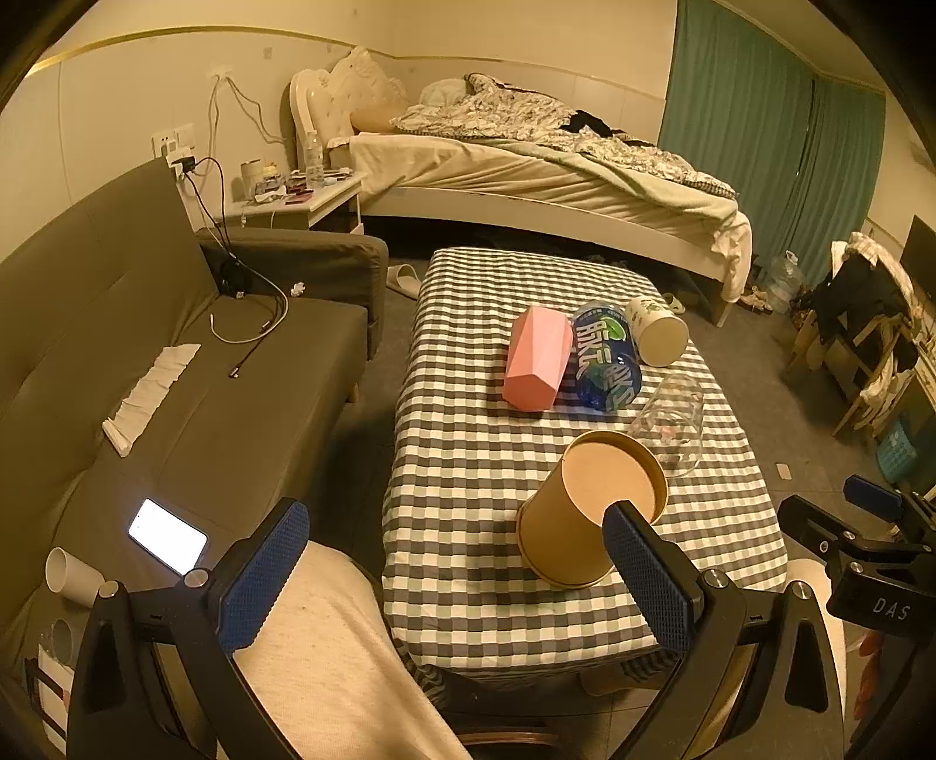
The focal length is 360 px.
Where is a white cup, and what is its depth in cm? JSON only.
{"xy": [659, 331], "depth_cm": 37.3}
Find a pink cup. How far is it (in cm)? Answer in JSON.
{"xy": [536, 366], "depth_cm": 30.9}
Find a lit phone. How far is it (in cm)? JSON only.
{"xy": [167, 535], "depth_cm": 38.4}
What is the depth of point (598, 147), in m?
1.17
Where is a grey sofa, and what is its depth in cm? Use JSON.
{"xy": [229, 414], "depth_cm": 56.1}
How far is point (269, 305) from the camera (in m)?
0.78
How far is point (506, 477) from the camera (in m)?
0.29
